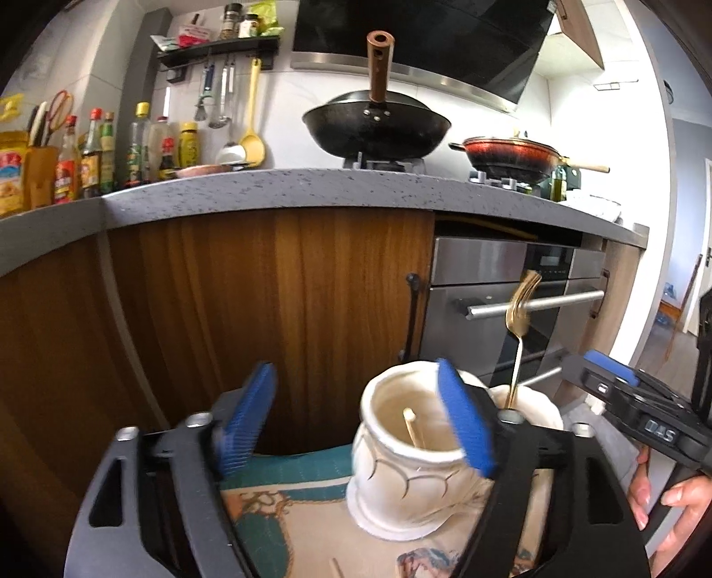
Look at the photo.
Q1. Less than 34 centimeters between the lens and the wok @ (376,129)?
(A) No
(B) Yes
A1. (A)

Q2. Which lies at a shorter distance from the camera: the wooden cabinet @ (266,311) or the mat @ (289,511)?
(A) the mat
(B) the wooden cabinet
A2. (A)

Q3. From the camera, how far is the point at (256,484)?
(A) 100 centimeters
(B) 46 centimeters
(C) 21 centimeters
A3. (C)

